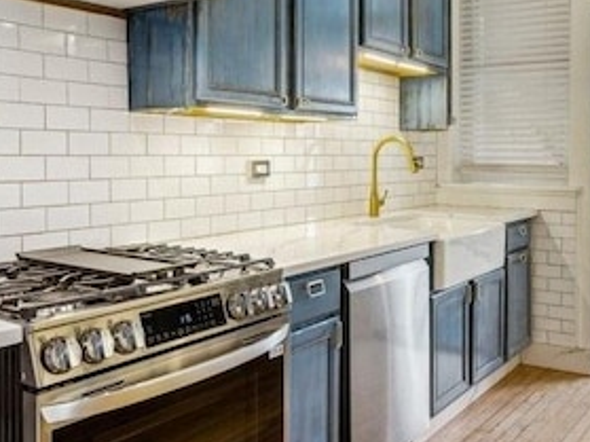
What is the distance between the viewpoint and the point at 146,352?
5.60ft

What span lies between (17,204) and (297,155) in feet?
4.96

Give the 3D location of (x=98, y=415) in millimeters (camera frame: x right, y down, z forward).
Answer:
(-430, 423, 1616)

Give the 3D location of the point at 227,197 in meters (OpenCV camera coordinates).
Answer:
(-0.29, -0.11, 3.07)

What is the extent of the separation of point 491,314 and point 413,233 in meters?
0.95

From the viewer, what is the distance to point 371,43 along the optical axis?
3319 mm

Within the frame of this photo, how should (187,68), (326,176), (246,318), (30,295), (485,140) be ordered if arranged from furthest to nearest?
(485,140), (326,176), (187,68), (246,318), (30,295)

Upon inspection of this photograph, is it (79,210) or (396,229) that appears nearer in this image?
(79,210)

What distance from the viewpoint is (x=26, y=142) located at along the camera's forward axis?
2274 millimetres

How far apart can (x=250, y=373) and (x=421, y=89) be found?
260 cm

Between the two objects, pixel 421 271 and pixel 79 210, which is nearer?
pixel 79 210

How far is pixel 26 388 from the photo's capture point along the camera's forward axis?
150 centimetres

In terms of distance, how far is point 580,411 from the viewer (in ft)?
11.8

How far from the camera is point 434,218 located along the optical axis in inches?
149

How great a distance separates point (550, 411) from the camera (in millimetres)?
3610

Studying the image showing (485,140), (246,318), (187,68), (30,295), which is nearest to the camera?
(30,295)

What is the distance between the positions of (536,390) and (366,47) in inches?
83.0

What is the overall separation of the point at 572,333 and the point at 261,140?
2.27m

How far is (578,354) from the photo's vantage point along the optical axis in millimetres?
4164

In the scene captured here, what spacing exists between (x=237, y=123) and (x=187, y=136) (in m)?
0.33

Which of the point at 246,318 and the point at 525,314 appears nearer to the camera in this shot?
the point at 246,318

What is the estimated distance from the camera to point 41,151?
2.31 m

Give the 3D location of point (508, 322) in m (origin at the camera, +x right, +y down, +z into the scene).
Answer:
(1.20, 0.56, 3.95)
